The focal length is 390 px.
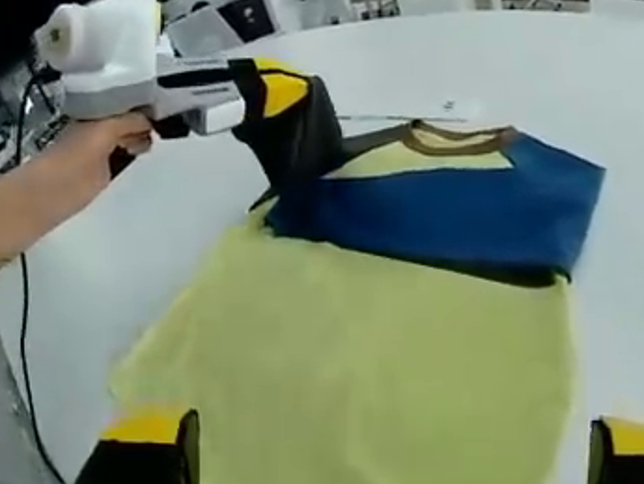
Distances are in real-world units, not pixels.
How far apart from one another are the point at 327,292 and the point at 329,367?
0.225 ft

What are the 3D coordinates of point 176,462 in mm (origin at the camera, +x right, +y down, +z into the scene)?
(-38, 53, 81)

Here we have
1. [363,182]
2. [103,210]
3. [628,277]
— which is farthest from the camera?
[103,210]

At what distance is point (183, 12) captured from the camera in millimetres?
2955

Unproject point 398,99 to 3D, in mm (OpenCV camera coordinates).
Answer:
(107, -206, 537)

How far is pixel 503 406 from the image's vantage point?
0.20m

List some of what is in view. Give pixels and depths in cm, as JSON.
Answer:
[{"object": "T-shirt", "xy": [391, 355], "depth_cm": 25.2}]

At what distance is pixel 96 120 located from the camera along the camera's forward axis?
213mm

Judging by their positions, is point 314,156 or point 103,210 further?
point 103,210

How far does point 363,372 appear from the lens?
251mm

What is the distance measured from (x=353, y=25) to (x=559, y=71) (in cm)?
73.9

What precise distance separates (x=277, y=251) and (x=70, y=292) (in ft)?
1.12

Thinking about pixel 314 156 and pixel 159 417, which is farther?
pixel 314 156

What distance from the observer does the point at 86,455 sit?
0.27 metres

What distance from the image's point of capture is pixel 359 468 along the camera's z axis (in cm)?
20.4

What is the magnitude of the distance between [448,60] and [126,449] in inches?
27.08

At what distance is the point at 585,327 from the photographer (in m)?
0.21

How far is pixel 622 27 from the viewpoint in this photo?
55.7 cm
